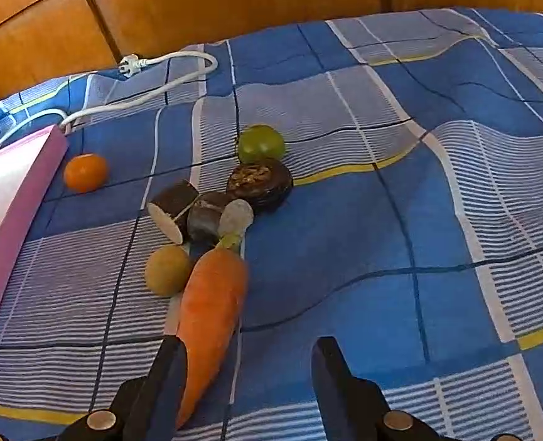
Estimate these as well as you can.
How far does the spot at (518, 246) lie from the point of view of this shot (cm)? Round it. 18 centimetres
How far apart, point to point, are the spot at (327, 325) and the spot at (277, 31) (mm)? 402 millimetres
